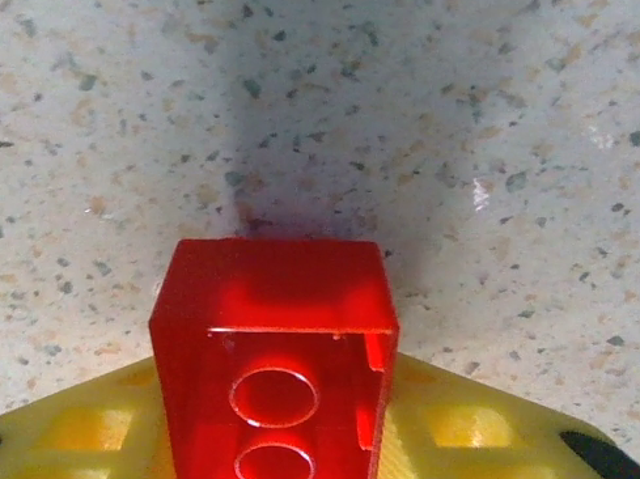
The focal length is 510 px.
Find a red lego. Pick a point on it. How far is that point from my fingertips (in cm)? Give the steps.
Where the fingertips would meet: at (276, 380), depth ≈ 9.3 cm
Red lego: at (306, 357), depth ≈ 7.4 cm
Ahead = object depth − fingertip depth = 7.4 − 9.3 = -1.9 cm
Right of the fingertips ≈ 0.4 cm
Down from the fingertips ≈ -1.0 cm
Total distance = √(ahead² + right² + down²) = √((-1.9)² + 0.4² + (-1.0)²) = 2.2 cm
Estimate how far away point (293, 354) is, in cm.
7.4
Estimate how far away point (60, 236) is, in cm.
9.5
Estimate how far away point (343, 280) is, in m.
0.074
